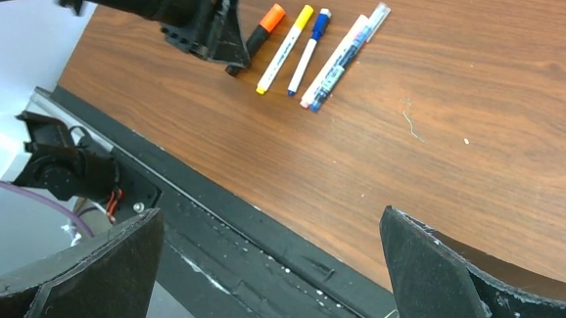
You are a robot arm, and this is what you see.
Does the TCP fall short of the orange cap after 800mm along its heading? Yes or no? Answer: no
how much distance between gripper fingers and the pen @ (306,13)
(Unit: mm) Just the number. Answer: 387
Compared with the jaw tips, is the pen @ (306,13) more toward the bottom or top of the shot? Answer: top
